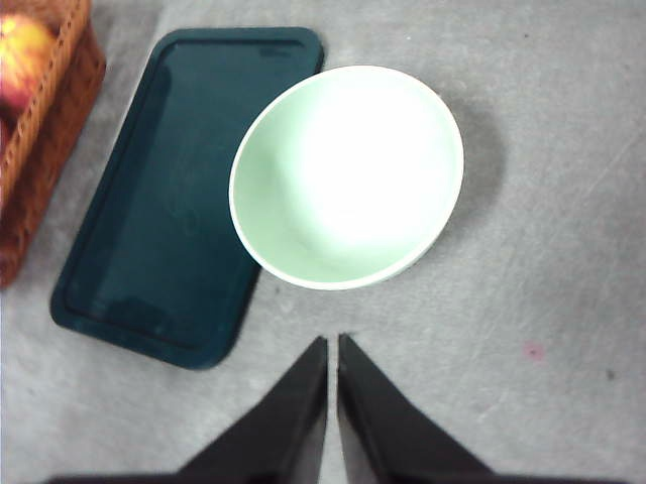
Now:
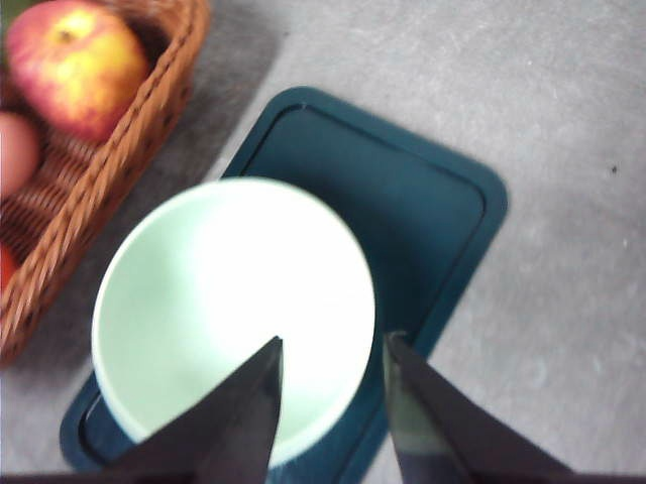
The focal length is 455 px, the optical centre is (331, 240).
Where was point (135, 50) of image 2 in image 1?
[48, 33]
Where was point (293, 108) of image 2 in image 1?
[170, 46]
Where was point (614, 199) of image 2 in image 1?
[396, 14]
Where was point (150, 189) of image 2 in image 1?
[89, 135]
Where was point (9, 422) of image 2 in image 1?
[17, 321]
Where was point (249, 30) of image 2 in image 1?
[137, 16]
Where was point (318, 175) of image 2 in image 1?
[195, 81]
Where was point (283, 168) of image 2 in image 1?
[171, 86]
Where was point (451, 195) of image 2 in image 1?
[284, 55]
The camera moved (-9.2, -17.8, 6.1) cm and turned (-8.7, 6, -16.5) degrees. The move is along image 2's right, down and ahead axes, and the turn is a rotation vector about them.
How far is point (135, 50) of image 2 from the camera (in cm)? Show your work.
In image 1: (48, 33)
Lens distortion: small
Corrected for the turn = (48, 33) rotated by (8.7, -6, 16.5) degrees = (39, -172)
Disparity in y = -172 − 50 = -222 px
Pixels from centre = -172 − 240 = -412 px
Depth = (focal length × move down − pixels from centre × move ahead) / disparity = (455 × (-17.8) − (-412) × 6.1) / (-222) = (-8099 − (-2513.2)) / (-222) = -5585.8 / (-222) = 25.2 cm
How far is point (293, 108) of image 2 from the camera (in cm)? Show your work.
In image 1: (170, 46)
Lens distortion: small
Corrected for the turn = (170, 46) rotated by (8.7, -6, 16.5) degrees = (179, -103)
Disparity in y = -103 − 108 = -211 px
Pixels from centre = -103 − 240 = -343 px
Depth = (focal length × move down − pixels from centre × move ahead) / disparity = (455 × (-17.8) − (-343) × 6.1) / (-211) = (-8099 − (-2092.3)) / (-211) = -6006.7 / (-211) = 28.5 cm
